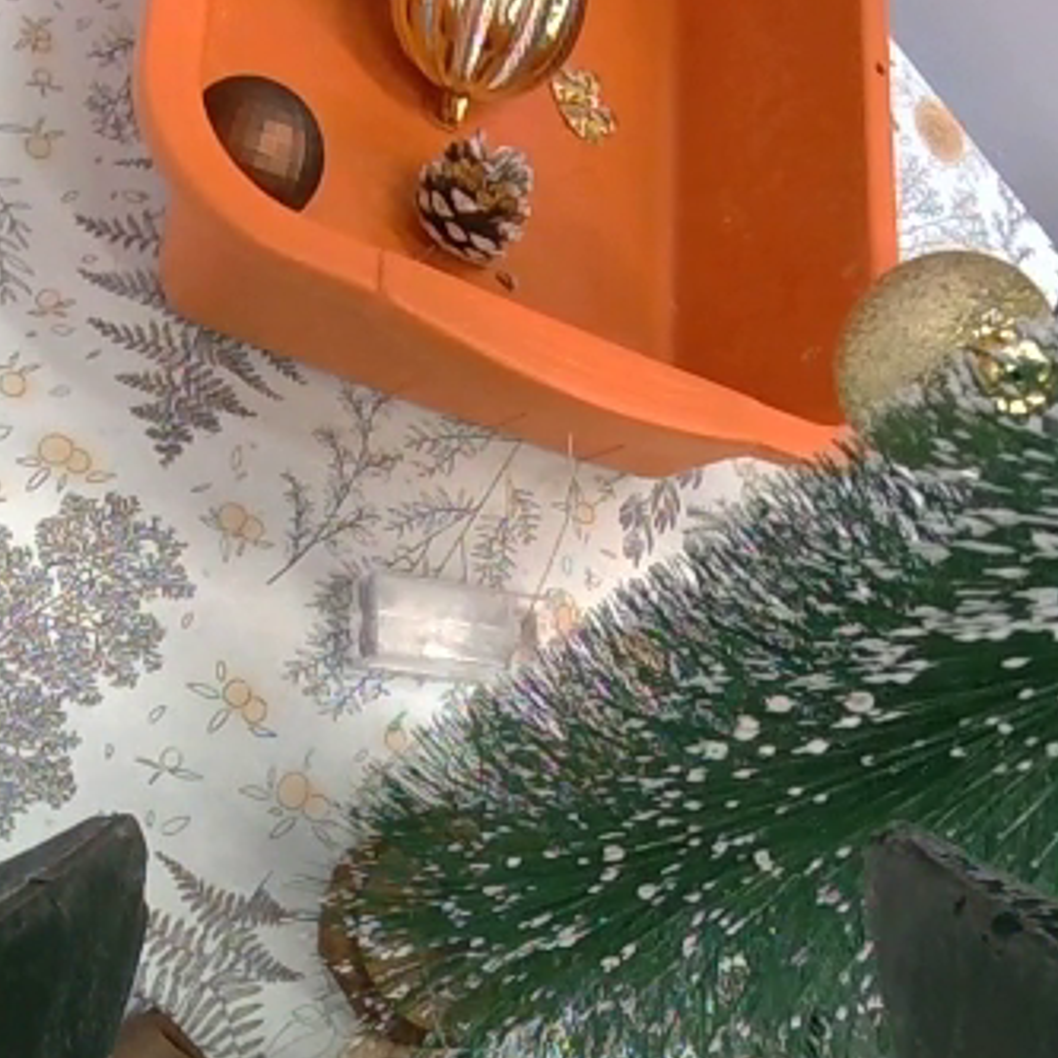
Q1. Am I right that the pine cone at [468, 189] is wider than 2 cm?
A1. yes

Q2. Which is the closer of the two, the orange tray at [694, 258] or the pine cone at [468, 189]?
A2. Pretty sure it's the pine cone.

